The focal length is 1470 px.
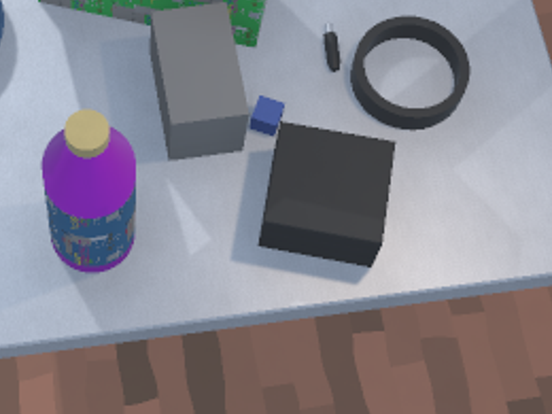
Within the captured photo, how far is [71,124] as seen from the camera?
0.968 metres

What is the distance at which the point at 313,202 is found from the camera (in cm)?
111.6

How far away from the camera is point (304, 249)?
114.6 cm

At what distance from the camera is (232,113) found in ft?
3.674

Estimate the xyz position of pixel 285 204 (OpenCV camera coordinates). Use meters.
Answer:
(0.007, -0.002, 1.113)

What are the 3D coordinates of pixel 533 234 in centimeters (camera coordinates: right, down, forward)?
(19.7, 2.0, 118.2)

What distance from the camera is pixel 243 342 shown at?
203.8 cm

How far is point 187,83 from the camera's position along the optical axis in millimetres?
1126

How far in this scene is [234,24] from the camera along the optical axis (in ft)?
3.905

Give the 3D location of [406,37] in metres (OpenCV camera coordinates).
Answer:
(0.107, -0.141, 1.235)

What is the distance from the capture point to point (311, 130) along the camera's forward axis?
3.732 ft

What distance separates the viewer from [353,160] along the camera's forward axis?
1.132 m
